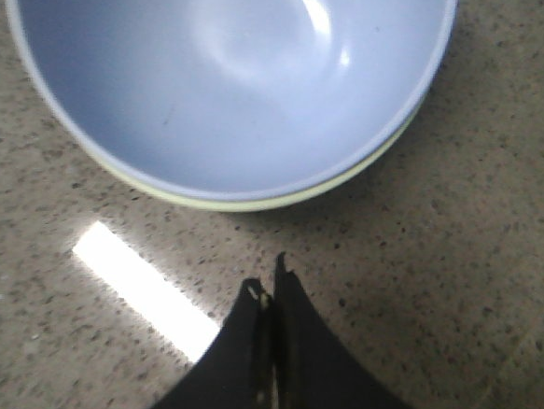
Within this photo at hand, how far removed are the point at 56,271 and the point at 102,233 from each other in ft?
0.080

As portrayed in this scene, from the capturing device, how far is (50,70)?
14.4 centimetres

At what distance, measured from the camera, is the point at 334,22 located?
18.5 centimetres

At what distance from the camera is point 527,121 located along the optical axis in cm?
20.1

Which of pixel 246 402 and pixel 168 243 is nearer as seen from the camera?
pixel 246 402

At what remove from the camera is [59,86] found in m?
0.146

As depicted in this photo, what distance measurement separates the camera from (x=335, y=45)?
184 mm

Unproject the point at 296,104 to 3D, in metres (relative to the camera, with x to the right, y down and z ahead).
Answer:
(0.010, -0.041, 0.186)

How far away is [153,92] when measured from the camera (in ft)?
0.582

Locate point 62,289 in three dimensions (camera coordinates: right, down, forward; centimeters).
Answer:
(-8.9, 3.6, 19.6)

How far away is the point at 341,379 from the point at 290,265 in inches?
4.77

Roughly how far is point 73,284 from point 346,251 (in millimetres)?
116

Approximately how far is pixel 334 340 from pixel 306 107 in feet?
0.384

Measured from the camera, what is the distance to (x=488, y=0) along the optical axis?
0.214m

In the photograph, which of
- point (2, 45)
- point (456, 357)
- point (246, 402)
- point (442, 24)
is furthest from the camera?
point (2, 45)

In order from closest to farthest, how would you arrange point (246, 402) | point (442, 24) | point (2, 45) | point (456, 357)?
point (246, 402) → point (442, 24) → point (456, 357) → point (2, 45)

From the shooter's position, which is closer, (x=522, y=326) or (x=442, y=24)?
(x=442, y=24)

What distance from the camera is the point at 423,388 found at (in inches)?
7.13

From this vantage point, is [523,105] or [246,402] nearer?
[246,402]

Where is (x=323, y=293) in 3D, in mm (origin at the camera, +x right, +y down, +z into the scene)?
(21, 36, 191)

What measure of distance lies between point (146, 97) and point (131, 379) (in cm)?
11.2

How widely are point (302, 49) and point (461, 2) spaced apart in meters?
0.083

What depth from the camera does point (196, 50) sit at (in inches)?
7.53
